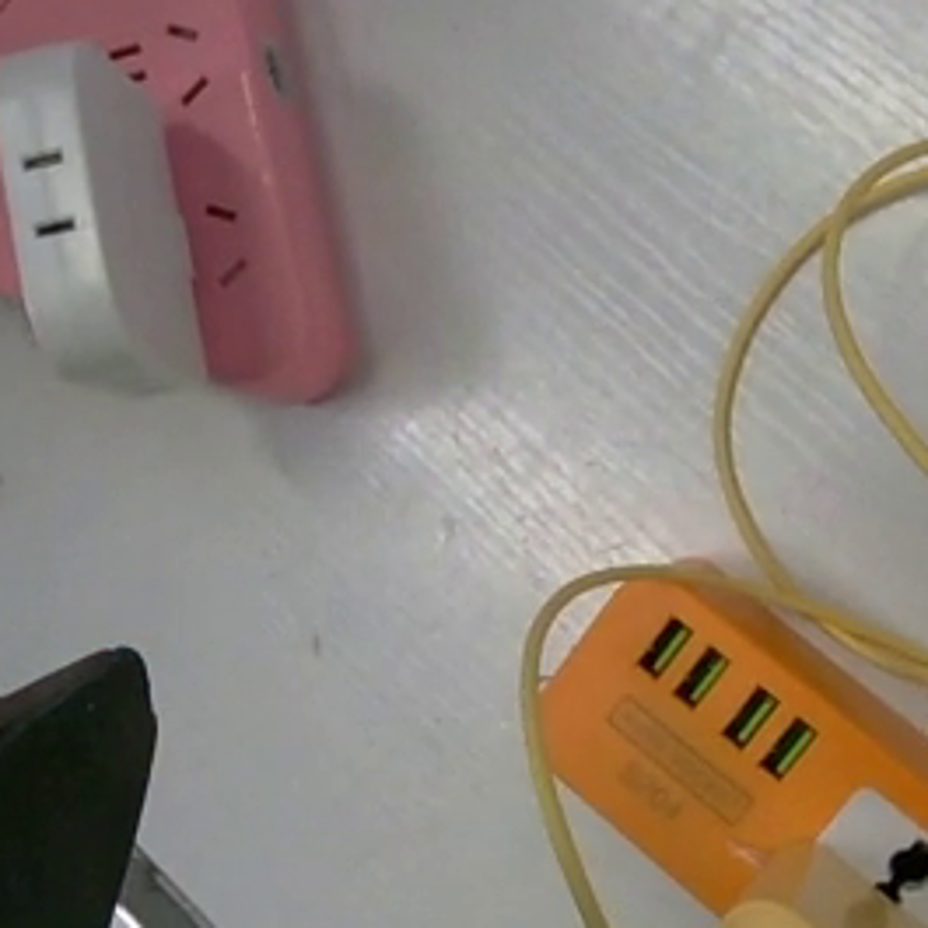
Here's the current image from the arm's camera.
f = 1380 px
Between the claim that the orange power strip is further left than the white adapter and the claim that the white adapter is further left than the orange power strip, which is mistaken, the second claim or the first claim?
The first claim.
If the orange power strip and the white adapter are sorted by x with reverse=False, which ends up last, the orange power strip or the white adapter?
The orange power strip.
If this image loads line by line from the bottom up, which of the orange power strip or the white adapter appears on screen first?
The orange power strip.
